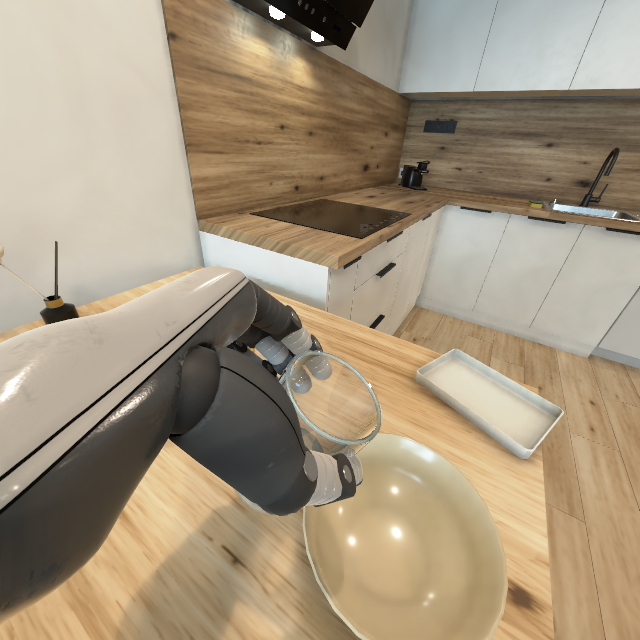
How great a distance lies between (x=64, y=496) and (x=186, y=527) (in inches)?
14.77

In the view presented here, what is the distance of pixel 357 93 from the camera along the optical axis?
1.665 meters

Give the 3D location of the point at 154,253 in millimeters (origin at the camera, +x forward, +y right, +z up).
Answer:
(967, -567, 228)

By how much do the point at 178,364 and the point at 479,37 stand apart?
2.689 metres

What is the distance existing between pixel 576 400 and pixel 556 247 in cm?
95.5

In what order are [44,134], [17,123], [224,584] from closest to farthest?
1. [224,584]
2. [17,123]
3. [44,134]

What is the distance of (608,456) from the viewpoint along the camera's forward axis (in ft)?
4.375

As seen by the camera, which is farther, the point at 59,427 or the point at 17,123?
the point at 17,123

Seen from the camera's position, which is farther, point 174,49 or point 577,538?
point 577,538

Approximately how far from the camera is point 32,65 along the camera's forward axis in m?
0.610

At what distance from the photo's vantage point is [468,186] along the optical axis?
2403mm

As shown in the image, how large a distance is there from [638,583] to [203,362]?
162.1 cm

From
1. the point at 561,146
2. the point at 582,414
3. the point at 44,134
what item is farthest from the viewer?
the point at 561,146

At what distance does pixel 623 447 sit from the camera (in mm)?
1382

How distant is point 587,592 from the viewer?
0.906m

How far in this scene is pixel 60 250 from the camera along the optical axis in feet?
2.465

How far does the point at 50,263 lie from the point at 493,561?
1.066 meters

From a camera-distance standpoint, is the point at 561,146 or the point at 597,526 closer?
the point at 597,526

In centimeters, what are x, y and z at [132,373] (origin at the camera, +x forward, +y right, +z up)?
(7.7, -5.1, -1.5)

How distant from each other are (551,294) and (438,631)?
7.523 feet

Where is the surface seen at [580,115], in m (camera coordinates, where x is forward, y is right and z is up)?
(1.908, 1.761, 1.382)

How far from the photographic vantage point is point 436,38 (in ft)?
6.208

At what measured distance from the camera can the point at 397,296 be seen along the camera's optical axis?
175.4 cm
